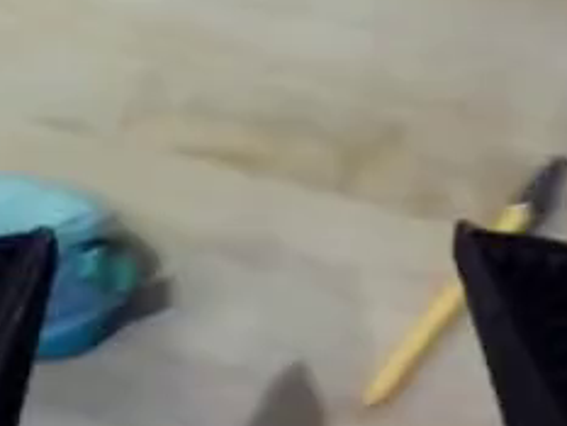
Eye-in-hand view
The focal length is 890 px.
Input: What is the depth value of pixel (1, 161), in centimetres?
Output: About 45.7 centimetres from the camera.
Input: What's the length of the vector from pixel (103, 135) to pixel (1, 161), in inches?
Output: Roughly 2.2 inches.
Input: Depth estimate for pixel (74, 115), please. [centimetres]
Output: About 46.0 centimetres from the camera.
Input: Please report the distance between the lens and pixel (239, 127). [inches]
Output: Somewhere near 17.6 inches.
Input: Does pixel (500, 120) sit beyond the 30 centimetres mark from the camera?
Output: Yes.
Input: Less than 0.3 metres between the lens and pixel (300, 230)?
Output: No.
